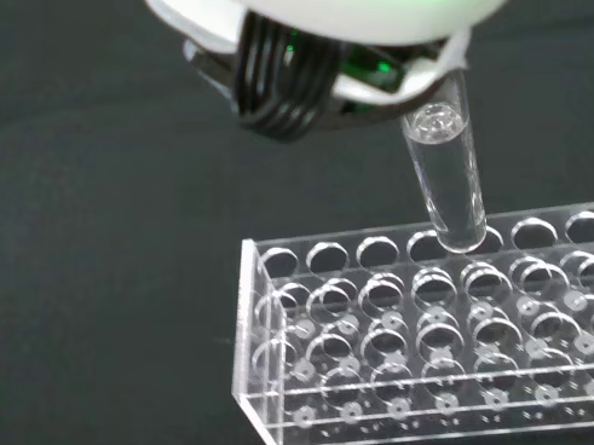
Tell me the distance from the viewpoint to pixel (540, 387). 13.8 inches
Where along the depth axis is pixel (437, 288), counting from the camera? 15.0 inches
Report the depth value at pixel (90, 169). 20.1 inches
